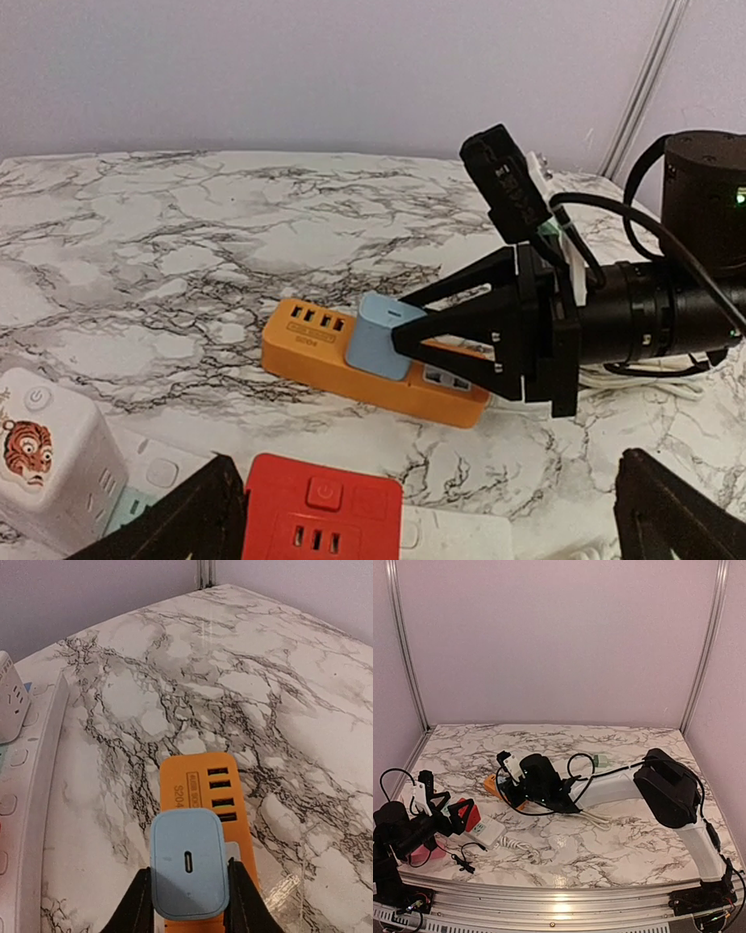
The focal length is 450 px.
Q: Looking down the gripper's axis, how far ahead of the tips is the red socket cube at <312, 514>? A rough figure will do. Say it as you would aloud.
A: Two centimetres.
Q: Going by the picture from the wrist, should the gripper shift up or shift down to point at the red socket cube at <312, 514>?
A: Down.
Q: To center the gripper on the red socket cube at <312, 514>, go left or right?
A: Left.
